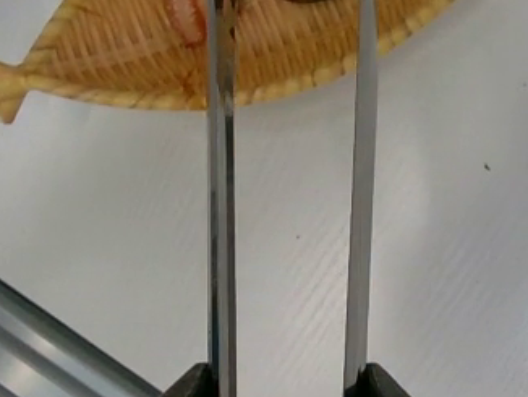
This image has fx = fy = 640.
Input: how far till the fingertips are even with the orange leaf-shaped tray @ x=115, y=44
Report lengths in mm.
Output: 182 millimeters
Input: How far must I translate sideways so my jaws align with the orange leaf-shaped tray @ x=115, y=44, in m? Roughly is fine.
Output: Left 0.08 meters
